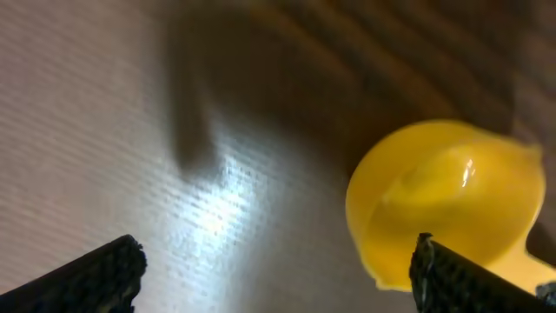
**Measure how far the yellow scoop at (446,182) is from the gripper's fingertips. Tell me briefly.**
Close to 7.5 cm.

